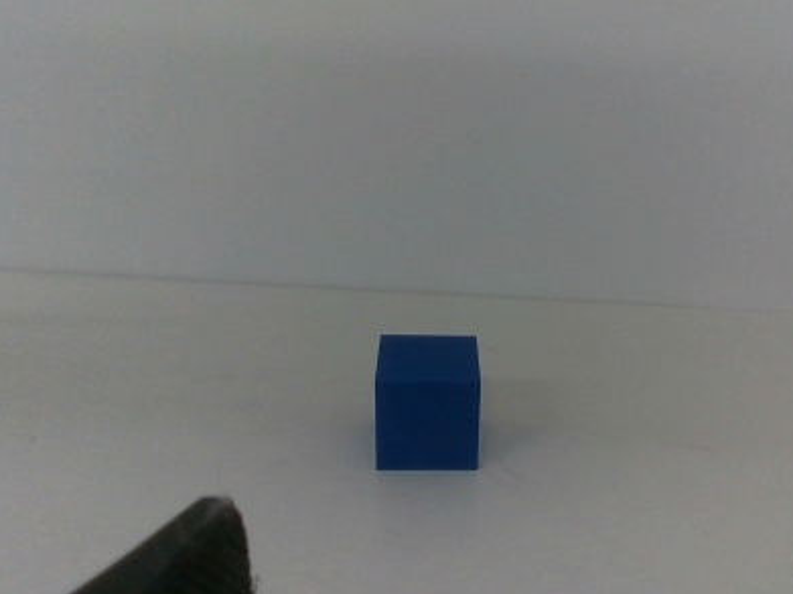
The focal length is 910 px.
**depth from camera for the blue cube
[mm]**
434 mm, roughly.

**Can you estimate how wide the blue cube actually is? [mm]**
49 mm

